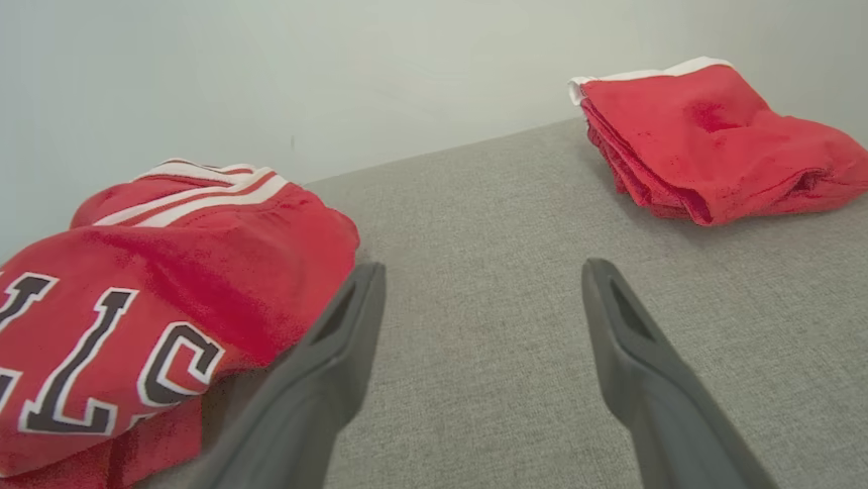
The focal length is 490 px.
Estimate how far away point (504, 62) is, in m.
0.569
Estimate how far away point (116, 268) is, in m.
0.185
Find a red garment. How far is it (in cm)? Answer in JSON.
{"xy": [72, 354], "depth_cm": 16.0}
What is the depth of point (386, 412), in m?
0.208
